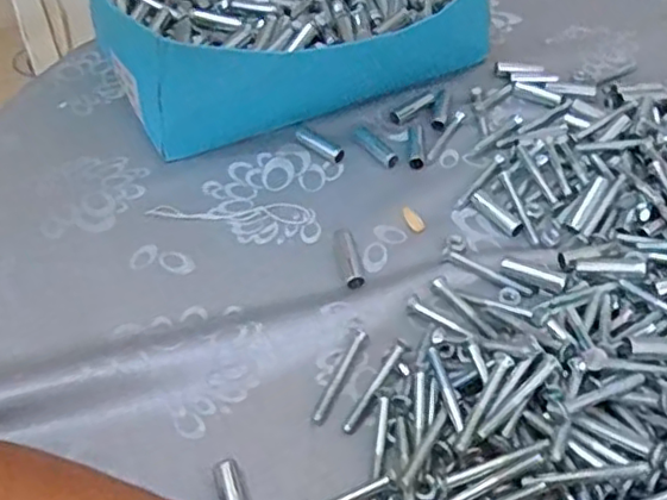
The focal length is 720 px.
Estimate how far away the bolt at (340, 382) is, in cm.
38.2
